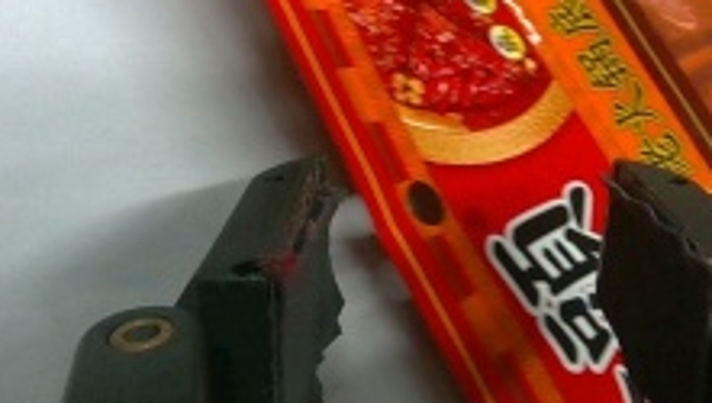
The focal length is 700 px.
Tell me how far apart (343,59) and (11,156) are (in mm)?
54

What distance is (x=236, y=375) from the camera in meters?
0.074

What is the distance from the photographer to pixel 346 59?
114 millimetres

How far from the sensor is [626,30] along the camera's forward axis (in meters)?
0.152

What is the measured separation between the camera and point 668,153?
144 mm

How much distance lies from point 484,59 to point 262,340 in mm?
84

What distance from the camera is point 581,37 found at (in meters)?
0.148

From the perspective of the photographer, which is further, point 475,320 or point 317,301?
point 475,320

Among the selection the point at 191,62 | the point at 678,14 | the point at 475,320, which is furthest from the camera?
the point at 678,14

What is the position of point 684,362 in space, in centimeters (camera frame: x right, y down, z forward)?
(3.7, 1.8, 7.7)

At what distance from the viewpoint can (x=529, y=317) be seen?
4.66 inches

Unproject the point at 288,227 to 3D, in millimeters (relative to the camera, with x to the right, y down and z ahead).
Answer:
(-8, 3, 82)

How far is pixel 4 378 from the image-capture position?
9.8 cm

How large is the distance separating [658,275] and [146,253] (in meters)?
0.075

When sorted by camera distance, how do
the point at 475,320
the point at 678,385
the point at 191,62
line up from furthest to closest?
the point at 191,62
the point at 475,320
the point at 678,385

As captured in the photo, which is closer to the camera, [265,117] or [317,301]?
[317,301]

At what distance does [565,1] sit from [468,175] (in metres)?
0.053

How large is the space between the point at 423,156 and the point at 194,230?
4.1 centimetres

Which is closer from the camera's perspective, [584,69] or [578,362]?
[578,362]

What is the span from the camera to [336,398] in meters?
0.113

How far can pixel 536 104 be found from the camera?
13.8 cm

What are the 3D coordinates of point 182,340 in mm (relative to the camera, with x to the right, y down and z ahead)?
(-17, 13, 69)

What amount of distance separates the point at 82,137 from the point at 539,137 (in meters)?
0.082
